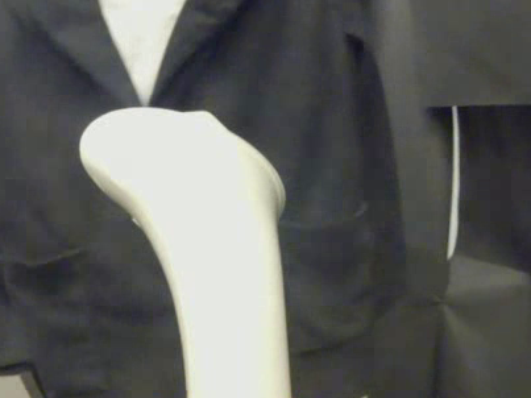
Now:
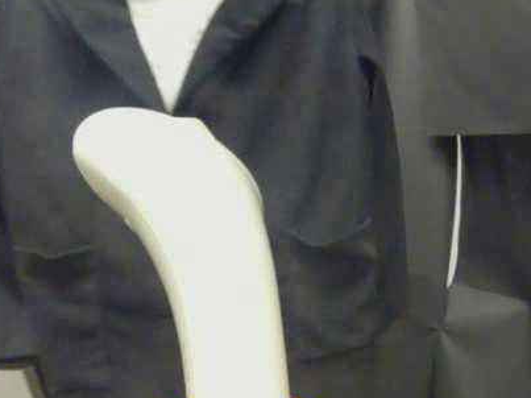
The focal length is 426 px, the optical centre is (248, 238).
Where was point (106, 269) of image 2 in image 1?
[94, 272]
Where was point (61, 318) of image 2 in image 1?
[51, 323]
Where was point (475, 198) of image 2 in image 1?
[473, 169]
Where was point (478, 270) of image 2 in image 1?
[480, 242]
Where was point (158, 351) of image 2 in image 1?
[154, 350]
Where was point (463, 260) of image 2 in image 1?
[463, 232]
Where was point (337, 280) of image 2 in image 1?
[331, 270]
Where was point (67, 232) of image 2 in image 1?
[50, 238]
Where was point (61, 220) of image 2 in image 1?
[43, 225]
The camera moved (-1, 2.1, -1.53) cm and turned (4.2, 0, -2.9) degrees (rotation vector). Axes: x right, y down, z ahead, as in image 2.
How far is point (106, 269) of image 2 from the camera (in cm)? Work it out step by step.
Same point in image 1: (94, 272)
Lens distortion: too large to triangulate
Depth ≈ 36.1 cm
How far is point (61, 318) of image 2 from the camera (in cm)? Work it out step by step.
Same point in image 1: (51, 323)
Lens distortion: too large to triangulate
Depth ≈ 35.9 cm
